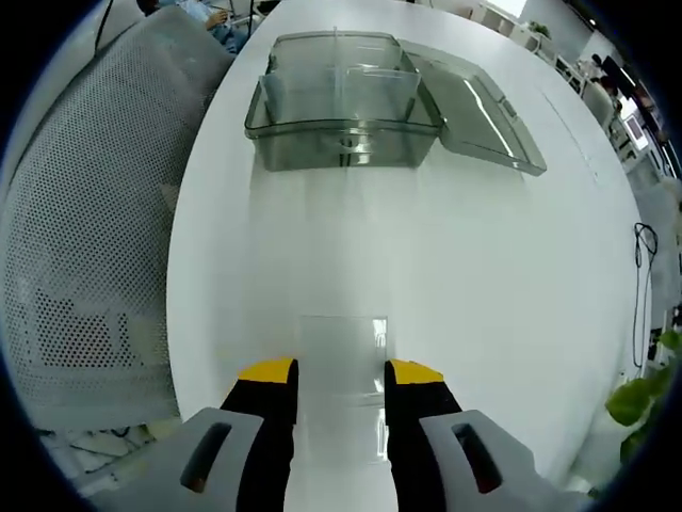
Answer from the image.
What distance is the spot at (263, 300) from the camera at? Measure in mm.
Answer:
It's about 126 mm away.
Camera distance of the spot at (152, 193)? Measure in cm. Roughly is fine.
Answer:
14 cm or so.
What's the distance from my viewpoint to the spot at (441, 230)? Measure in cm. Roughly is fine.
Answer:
The depth is 14 cm.
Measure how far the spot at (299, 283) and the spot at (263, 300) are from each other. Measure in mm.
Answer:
I get 24 mm.
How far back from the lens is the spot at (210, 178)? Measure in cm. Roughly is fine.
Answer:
Roughly 14 cm.
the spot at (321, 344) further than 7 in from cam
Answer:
No.
